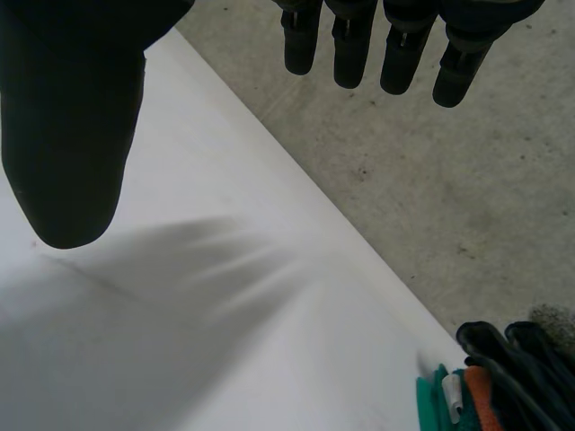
the surface at <437, 377> or the surface at <260, 375> nearer to camera

surface at <260, 375>

Need depth of the surface at <41, 354> from the camera. [cm] Digits only.

12.3

how far away is the surface at <41, 354> from the surface at <570, 156>
[cm] Digits only.

63.7

How far is the surface at <170, 174> to the surface at <236, 335> (cm)? Digits only.

13.9

